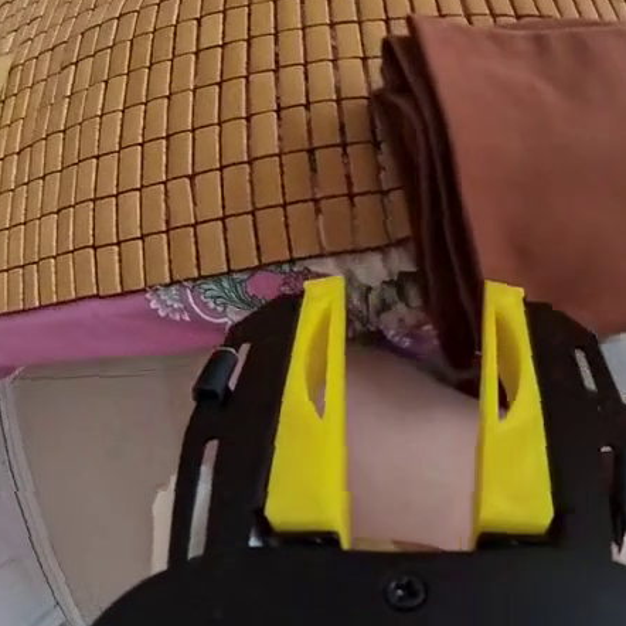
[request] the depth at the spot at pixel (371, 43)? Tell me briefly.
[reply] In camera coordinates, the spot at pixel (371, 43) has a depth of 30.6 cm.
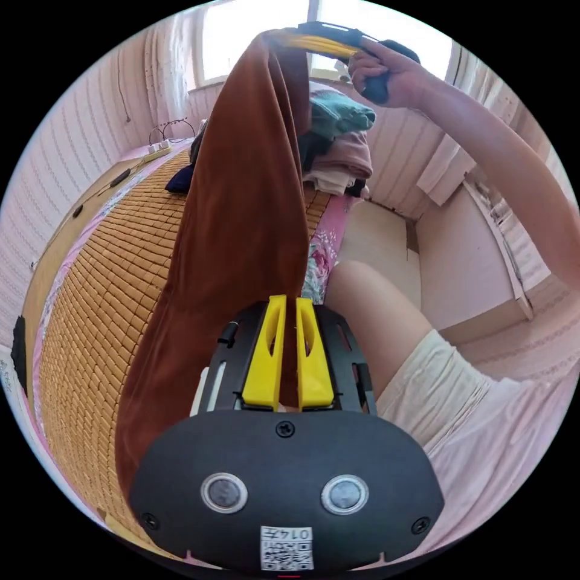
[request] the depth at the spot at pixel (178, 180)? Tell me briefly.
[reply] In camera coordinates, the spot at pixel (178, 180) has a depth of 47.9 cm.
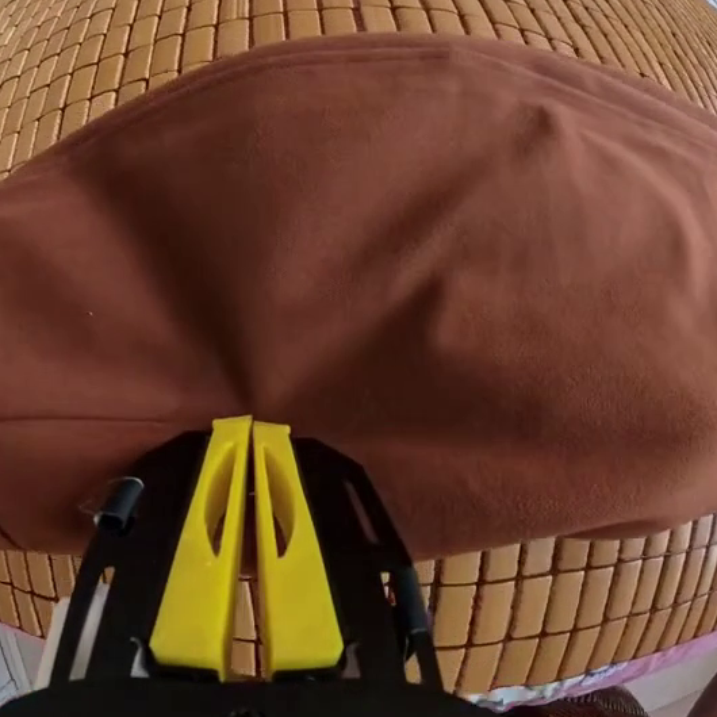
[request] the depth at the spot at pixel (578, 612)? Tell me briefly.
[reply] In camera coordinates, the spot at pixel (578, 612) has a depth of 19.7 cm.
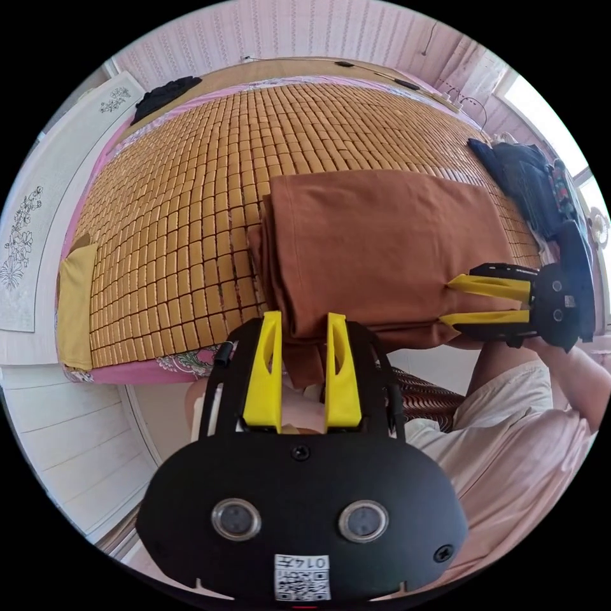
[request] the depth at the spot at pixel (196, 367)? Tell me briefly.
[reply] In camera coordinates, the spot at pixel (196, 367) has a depth of 25.3 cm.
